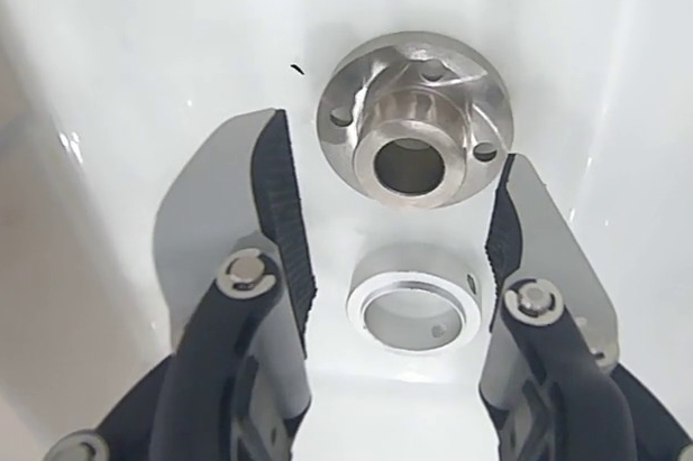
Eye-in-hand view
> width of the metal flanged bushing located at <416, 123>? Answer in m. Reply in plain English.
The breadth of the metal flanged bushing located at <416, 123> is about 0.054 meters.
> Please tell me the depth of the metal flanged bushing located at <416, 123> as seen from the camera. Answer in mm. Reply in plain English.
The metal flanged bushing located at <416, 123> has a depth from the camera of 135 millimeters.
